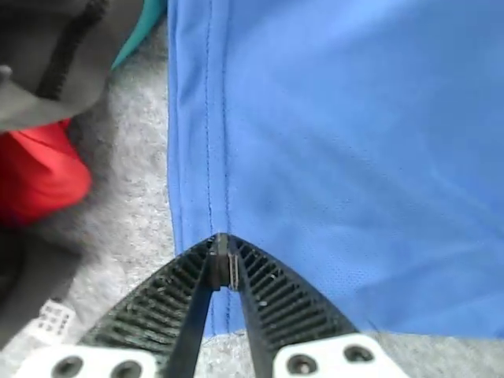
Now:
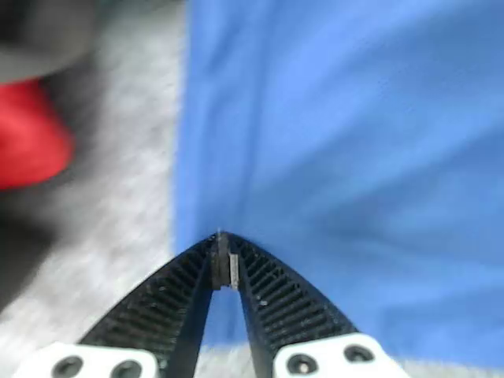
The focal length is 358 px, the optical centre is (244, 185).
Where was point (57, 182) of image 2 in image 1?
[79, 209]
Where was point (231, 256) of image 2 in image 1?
moved
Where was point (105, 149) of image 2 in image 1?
[115, 178]
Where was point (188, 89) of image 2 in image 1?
[176, 123]
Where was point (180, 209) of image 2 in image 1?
[179, 221]
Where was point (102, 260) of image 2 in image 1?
[119, 273]
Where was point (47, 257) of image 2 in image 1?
[73, 275]
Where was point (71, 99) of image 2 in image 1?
[87, 141]
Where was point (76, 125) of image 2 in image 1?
[92, 161]
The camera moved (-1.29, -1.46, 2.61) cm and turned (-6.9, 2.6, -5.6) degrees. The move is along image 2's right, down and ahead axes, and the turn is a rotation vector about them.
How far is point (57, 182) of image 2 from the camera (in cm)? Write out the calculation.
Match in image 1: (79, 209)
Lens distortion: small
Corrected for the turn = (79, 209) rotated by (6.9, -2.6, 5.6) degrees = (59, 149)
Parallax in y = 149 - 182 = -33 px
Pixels from centre = 149 - 185 = -36 px
Depth = (focal length · move down - pixels from centre · move ahead) / parallax = (358 · (-1.46) - (-36) · 2.61) / (-33) = (-522.68 - (-93.96)) / (-33) = -428.72 / (-33) = 13.0 cm
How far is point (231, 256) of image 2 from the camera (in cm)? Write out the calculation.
Match in image 1: it moved, so can't triangulate
Depth ≈ 11.4 cm
